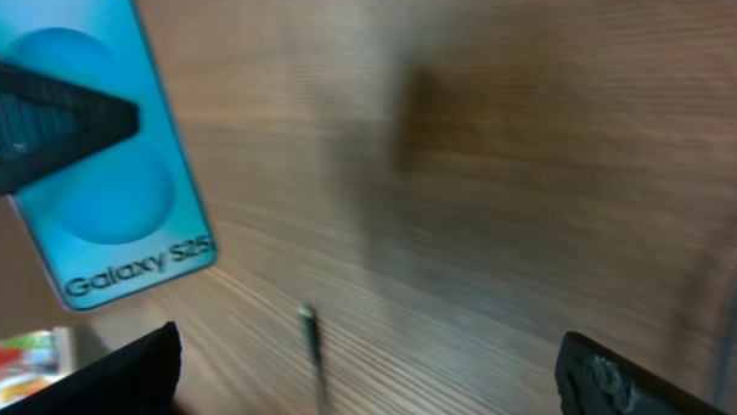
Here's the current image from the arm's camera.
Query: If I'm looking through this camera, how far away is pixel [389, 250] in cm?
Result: 22.4 cm.
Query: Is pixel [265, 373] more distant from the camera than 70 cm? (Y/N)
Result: N.
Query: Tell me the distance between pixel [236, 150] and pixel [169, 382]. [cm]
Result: 25.8 cm.
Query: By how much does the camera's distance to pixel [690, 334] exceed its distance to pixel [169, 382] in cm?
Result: 4.5 cm.
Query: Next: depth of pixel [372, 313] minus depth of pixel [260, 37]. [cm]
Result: -4.6 cm.
